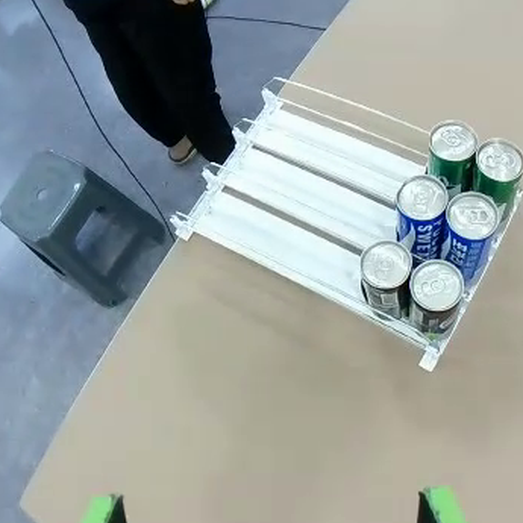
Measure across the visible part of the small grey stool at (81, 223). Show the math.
True size ≈ 28.4 cm
Opposite edges: (51, 266), (108, 185)
Size in the image = √((108 − 51)² + (266 − 185)²) = 99 px
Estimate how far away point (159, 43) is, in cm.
113.7
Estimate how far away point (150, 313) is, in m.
0.71
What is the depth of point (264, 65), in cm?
192.8
